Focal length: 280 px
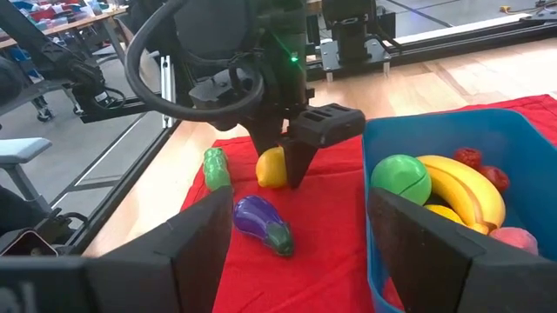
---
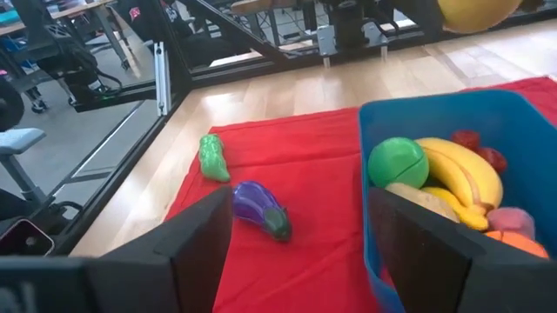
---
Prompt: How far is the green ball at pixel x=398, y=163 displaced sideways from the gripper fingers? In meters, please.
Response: 0.086 meters to the right

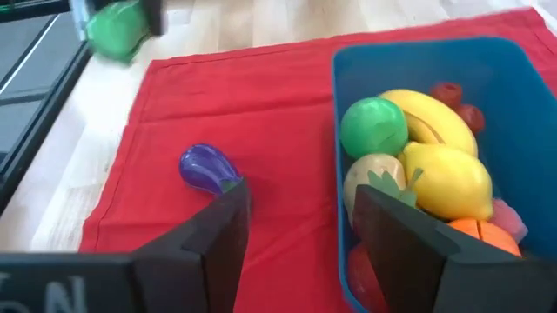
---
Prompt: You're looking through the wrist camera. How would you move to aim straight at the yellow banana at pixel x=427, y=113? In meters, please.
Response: 0.101 meters to the right, then 0.012 meters up

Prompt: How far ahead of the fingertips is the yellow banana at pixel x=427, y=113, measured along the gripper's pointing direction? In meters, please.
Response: 0.110 meters

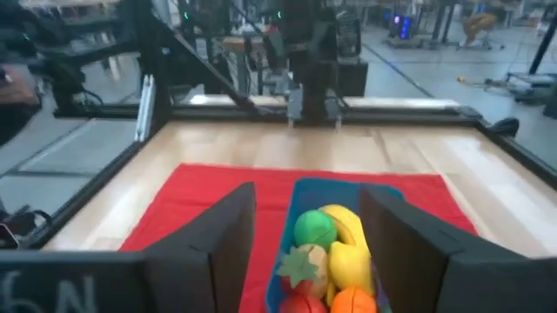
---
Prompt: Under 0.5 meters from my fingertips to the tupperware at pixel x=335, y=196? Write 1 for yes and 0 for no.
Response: 1

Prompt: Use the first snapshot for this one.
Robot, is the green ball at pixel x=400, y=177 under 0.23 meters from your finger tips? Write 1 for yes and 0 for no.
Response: 1

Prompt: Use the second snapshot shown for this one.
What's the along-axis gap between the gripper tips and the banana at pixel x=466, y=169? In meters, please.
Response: 0.104 meters

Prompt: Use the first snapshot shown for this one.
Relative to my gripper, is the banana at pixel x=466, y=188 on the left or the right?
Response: right

